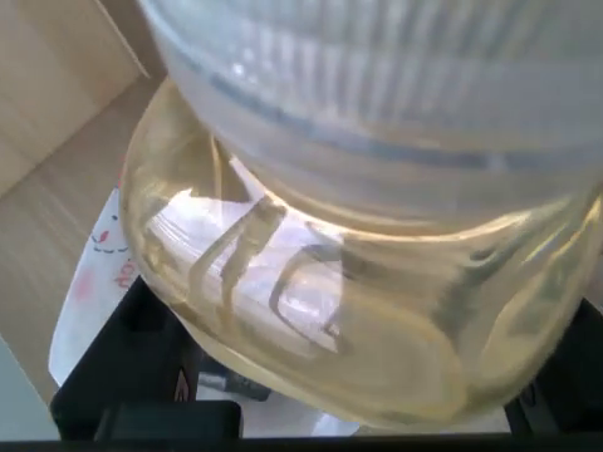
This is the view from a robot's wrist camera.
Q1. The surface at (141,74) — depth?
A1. 54.1 cm

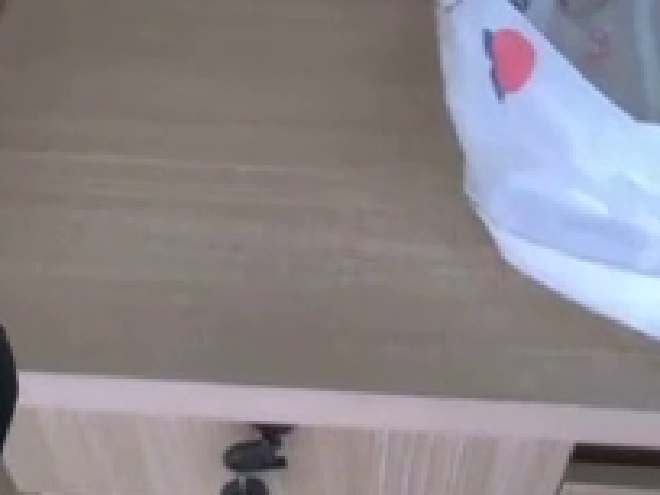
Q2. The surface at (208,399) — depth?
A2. 45.6 cm

